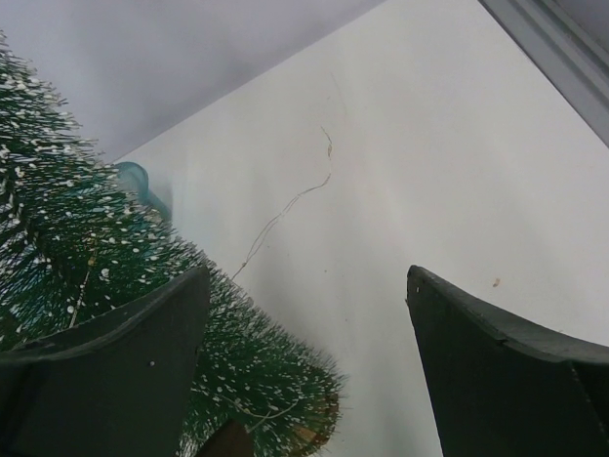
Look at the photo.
Along the viewing direction, how far away is the surface at <382, 98> in centimetres?

52.4cm

In three-dimensional space, how far apart are the surface at <302, 21> and the surface at <382, 98> in centimetres?

21.8cm

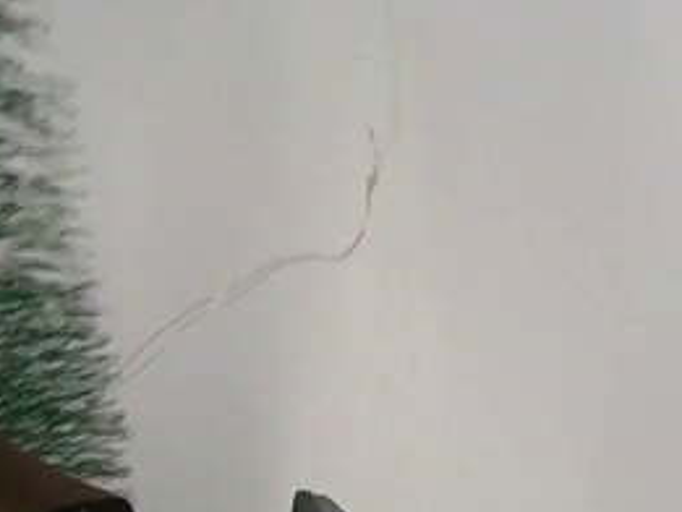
Along the viewing direction, how far away is the surface at <176, 387> in centimetres?

45.3cm

In three-dimensional space, how far apart are the surface at <178, 186> and the surface at <651, 466> in centimetres?

25.6cm

